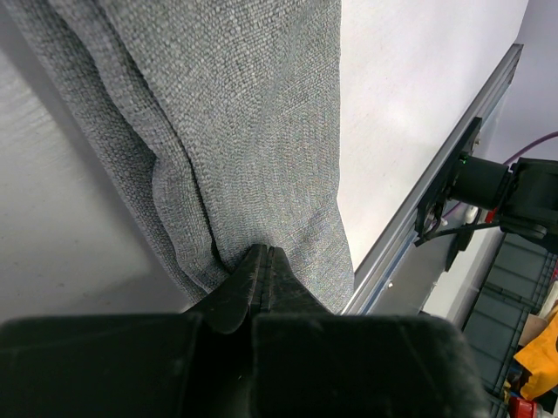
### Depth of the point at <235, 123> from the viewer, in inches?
Estimated at 4 in.

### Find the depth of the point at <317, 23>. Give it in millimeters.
Roughly 109 mm.

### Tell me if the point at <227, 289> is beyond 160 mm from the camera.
No.

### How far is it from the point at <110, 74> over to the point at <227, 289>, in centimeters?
It's about 6 cm.

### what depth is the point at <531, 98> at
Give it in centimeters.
Close to 62 cm.

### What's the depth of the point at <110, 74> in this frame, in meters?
Somewhere near 0.07 m.

